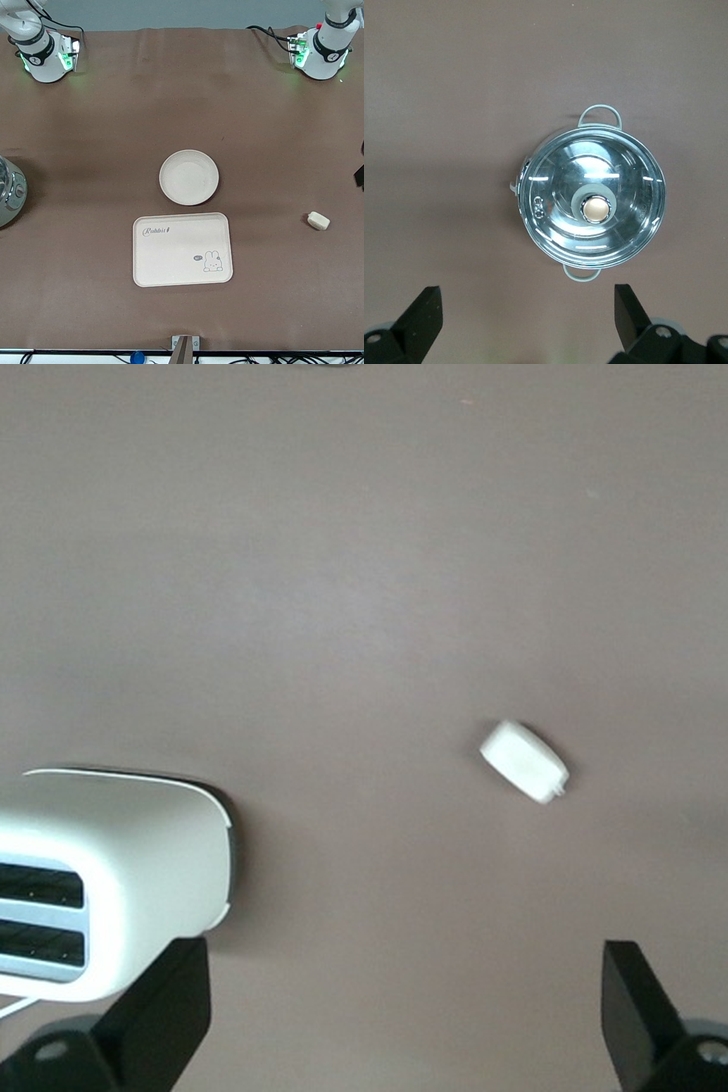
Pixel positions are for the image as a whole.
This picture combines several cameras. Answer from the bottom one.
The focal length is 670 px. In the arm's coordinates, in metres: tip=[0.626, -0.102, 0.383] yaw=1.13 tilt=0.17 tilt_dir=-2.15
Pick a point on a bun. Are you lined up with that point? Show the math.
Bun: pixel (521, 760)
Where the gripper would land: (514, 777)
Error right in the image: about 0.006 m
Error up in the image: about 0.014 m
Image right, in the arm's axes = (cos(yaw), sin(yaw)) = (cos(1.13), sin(1.13)) = (0.427, 0.904)
Image up, in the arm's axes = (-sin(yaw), cos(yaw)) = (-0.904, 0.427)
Move = error right * image right + error up * image up = 0.006 * (0.427, 0.904) + 0.014 * (-0.904, 0.427) = (-0.010, 0.011) m
New position = tip + move = (0.626, -0.102) + (-0.010, 0.011) = (0.616, -0.091) m
Distance to move = sqrt((-0.010)^2 + 0.011^2) = 0.015 m
Lined up (within 0.02 m)? 0.015 < 0.02, so yes
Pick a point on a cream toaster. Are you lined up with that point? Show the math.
Cream toaster: pixel (63, 885)
Where the gripper would land: (514, 777)
Error right in the image: about -0.312 m
Error up in the image: about -0.066 m
Image right, in the arm's axes = (cos(yaw), sin(yaw)) = (cos(1.13), sin(1.13)) = (0.427, 0.904)
Image up, in the arm's axes = (-sin(yaw), cos(yaw)) = (-0.904, 0.427)
Move = error right * image right + error up * image up = -0.312 * (0.427, 0.904) + (-0.066) * (-0.904, 0.427) = (-0.074, -0.310) m
New position = tip + move = (0.626, -0.102) + (-0.074, -0.310) = (0.552, -0.412) m
Distance to move = sqrt((-0.074)^2 + (-0.310)^2) = 0.319 m
Lined up (within 0.02 m)? 0.319 >= 0.02, so no
